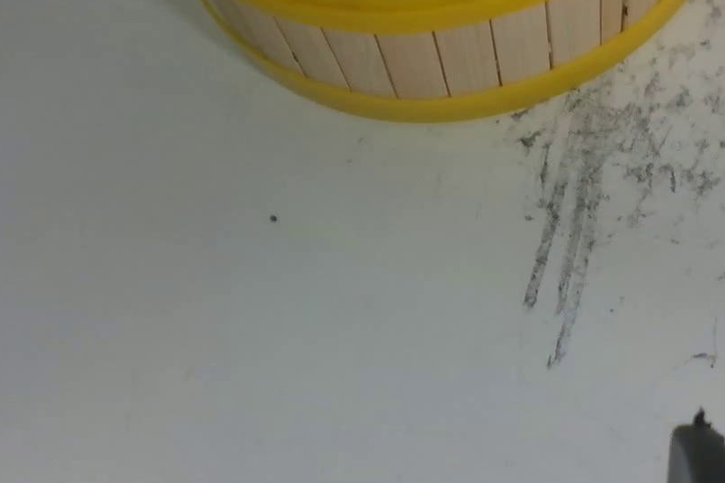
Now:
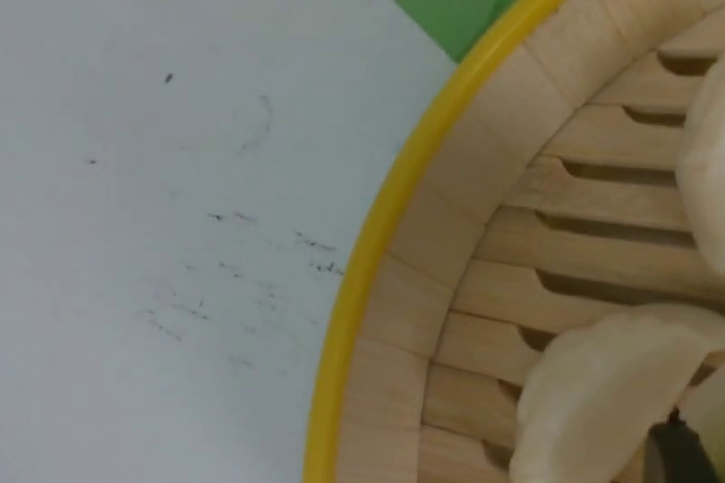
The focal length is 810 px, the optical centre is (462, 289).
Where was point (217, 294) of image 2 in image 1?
out of view
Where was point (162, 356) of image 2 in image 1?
out of view
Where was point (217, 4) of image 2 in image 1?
out of view
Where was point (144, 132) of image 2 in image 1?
out of view
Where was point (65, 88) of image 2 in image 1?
out of view
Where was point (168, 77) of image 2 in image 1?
out of view
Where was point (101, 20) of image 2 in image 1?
out of view
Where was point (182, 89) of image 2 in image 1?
out of view
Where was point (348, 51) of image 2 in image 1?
out of view
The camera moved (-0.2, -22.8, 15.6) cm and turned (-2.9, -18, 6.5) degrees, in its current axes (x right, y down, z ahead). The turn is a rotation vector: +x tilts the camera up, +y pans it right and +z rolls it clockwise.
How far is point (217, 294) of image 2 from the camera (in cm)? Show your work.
Match in image 1: out of view, so can't triangulate
Estimated depth ≈ 28.5 cm
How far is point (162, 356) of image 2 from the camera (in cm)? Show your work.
Match in image 1: out of view, so can't triangulate
Estimated depth ≈ 29.0 cm
